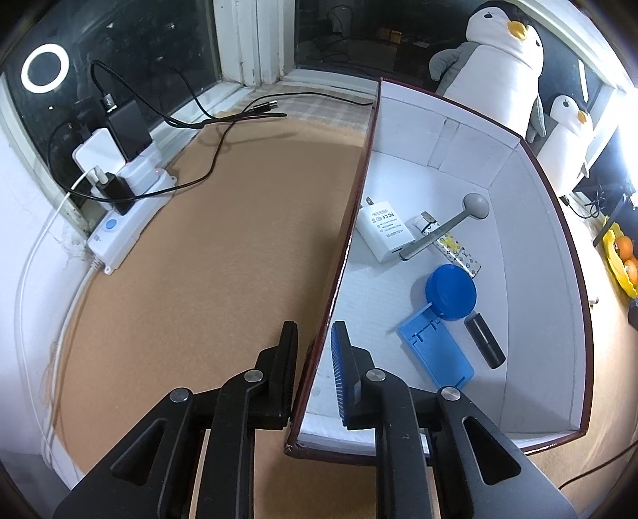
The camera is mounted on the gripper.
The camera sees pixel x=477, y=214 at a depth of 9 inches.
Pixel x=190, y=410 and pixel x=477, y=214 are 12 inches apart.
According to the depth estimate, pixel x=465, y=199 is 10 inches from the camera.
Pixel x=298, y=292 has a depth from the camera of 8 inches.
